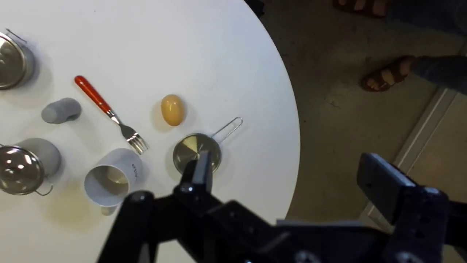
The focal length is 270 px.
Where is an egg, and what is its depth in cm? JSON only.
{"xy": [172, 108], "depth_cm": 50.4}
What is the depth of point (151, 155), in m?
0.569
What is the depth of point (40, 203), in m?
0.576
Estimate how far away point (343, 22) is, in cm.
125.9
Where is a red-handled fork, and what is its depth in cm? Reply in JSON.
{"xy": [130, 134], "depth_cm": 55.4}
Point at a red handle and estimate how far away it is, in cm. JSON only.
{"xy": [81, 81], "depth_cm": 51.5}
